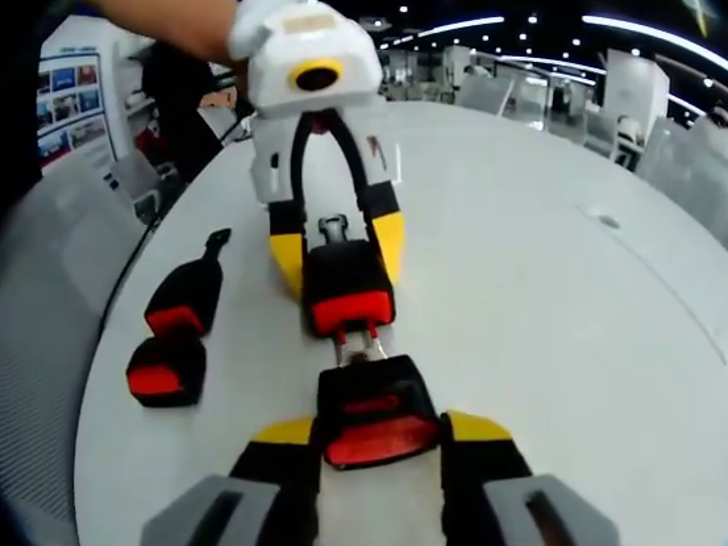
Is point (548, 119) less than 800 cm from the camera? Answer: Yes
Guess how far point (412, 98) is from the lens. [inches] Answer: I'd estimate 179 in.
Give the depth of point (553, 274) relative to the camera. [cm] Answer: I'd say 20 cm.
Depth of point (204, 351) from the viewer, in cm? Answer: Somewhere near 15 cm.
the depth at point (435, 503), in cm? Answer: Approximately 9 cm.
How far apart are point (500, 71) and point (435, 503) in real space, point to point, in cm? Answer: Estimated: 647 cm.
